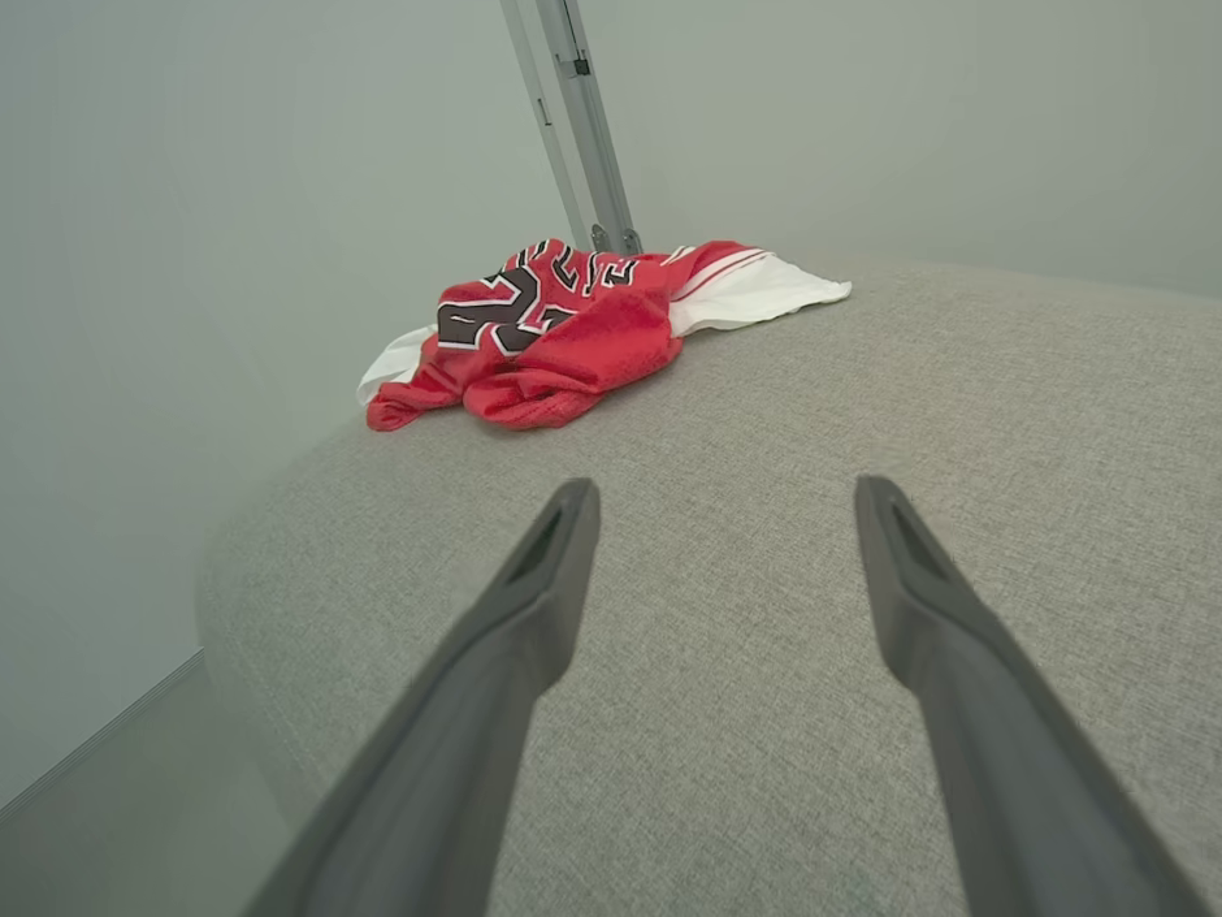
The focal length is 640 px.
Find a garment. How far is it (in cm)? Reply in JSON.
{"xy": [555, 329], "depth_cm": 37.0}
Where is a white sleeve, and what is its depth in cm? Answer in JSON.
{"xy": [394, 366], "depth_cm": 46.9}
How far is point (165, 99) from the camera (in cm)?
57.4
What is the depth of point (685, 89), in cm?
87.6
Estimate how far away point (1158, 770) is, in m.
0.171
